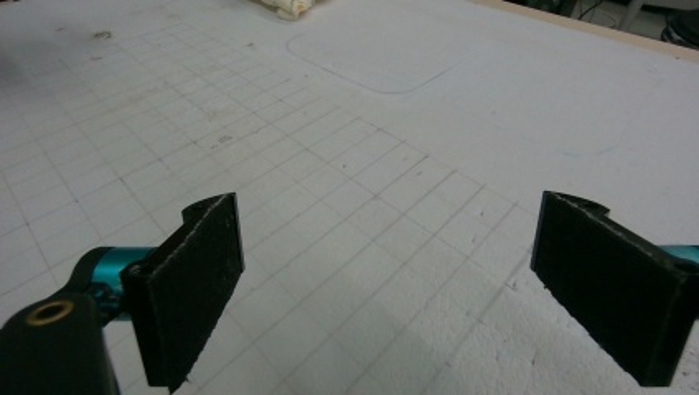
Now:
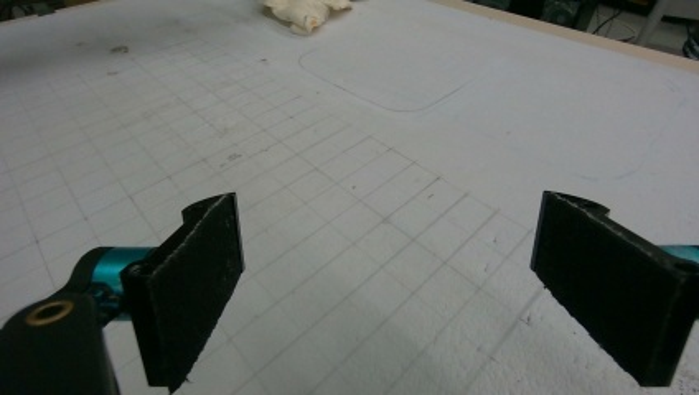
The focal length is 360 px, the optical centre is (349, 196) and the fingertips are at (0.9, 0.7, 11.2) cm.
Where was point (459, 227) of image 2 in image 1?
[447, 202]
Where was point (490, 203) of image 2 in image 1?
[477, 178]
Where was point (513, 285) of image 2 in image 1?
[499, 254]
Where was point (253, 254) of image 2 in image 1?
[246, 231]
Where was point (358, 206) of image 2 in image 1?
[349, 183]
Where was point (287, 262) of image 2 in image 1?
[281, 238]
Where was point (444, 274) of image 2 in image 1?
[433, 245]
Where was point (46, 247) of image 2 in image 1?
[38, 229]
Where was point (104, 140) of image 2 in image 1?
[91, 124]
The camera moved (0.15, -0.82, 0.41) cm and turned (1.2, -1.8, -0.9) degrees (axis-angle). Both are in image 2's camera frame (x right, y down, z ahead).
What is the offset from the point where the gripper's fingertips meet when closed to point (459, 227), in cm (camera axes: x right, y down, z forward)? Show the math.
Match in image 1: (447, 202)
Lens distortion: small
Corrected for the turn = (447, 202) rotated by (-1.2, 1.8, 0.9) degrees = (459, 211)
Disparity in y = 211 - 227 = -16 px
Pixels from centre = 211 - 196 = 15 px
Depth = (focal length × move down - pixels from centre × move ahead) / disparity = (360 × (-0.82) - 15 × 0.41) / (-16) = (-295.2 - 6.15) / (-16) = -301.35 / (-16) = 18.8 cm
Right of the camera = (x - centre x) × depth / focal length = (459 - 349) × 18.8 / 360 = 5.7 cm
Down from the camera = (y - centre y) × depth / focal length = (227 - 196) × 18.8 / 360 = 1.6 cm
Offset = (right, down, depth) - fingertips = (5.7, 1.6, 18.8) - (0.9, 0.7, 11.2) = (4.8, 0.9, 7.6) cm
Would the fingertips close on that exact spot? no
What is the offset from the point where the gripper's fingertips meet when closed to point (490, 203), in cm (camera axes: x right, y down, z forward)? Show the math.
Match in image 1: (477, 178)
Lens distortion: small
Corrected for the turn = (477, 178) rotated by (-1.2, 1.8, 0.9) degrees = (490, 188)
Disparity in y = 188 - 203 = -15 px
Pixels from centre = 188 - 196 = -8 px
Depth = (focal length × move down - pixels from centre × move ahead) / disparity = (360 × (-0.82) - (-8) × 0.41) / (-15) = (-295.2 - (-3.28)) / (-15) = -291.92 / (-15) = 19.5 cm
Right of the camera = (x - centre x) × depth / focal length = (490 - 349) × 19.5 / 360 = 7.6 cm
Down from the camera = (y - centre y) × depth / focal length = (203 - 196) × 19.5 / 360 = 0.4 cm
Offset = (right, down, depth) - fingertips = (7.6, 0.4, 19.5) - (0.9, 0.7, 11.2) = (6.7, -0.3, 8.3) cm
Would the fingertips close on that exact spot? no
